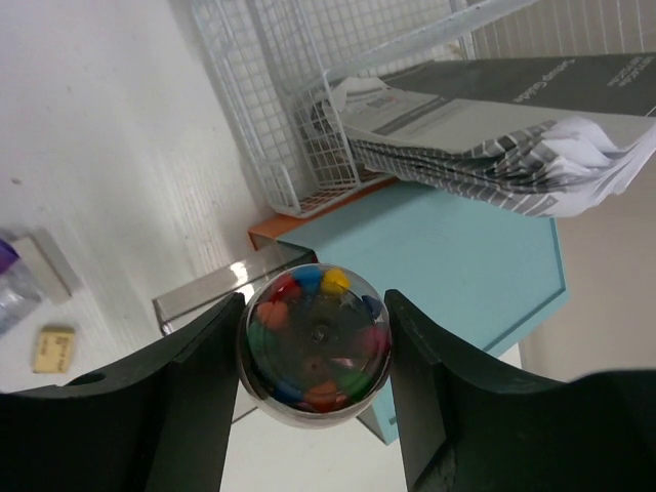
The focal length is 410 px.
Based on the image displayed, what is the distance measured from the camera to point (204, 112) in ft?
1.141

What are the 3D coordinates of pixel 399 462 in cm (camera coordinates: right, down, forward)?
(8.6, 26.7, 50.2)

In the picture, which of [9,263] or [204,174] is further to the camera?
[204,174]

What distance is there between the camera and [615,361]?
501 mm

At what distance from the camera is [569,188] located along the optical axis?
206mm

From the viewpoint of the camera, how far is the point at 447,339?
96mm

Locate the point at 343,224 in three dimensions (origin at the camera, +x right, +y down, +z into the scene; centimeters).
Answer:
(0.9, -1.6, 27.7)

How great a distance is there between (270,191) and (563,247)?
380 mm

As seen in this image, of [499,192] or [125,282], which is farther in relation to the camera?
[125,282]

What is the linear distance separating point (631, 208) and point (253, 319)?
46.0cm

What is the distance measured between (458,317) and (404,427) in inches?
8.60

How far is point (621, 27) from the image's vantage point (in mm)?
349

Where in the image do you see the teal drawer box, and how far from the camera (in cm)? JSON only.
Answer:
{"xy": [451, 255], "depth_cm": 30.5}

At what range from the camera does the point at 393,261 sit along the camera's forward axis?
27.8cm

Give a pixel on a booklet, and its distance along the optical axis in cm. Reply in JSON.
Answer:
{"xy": [513, 113], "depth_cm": 29.0}

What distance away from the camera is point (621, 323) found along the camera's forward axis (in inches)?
18.80

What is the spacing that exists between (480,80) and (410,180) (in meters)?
0.132

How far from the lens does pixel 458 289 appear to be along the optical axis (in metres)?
0.314

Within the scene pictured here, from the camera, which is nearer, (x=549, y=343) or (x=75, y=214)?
(x=75, y=214)
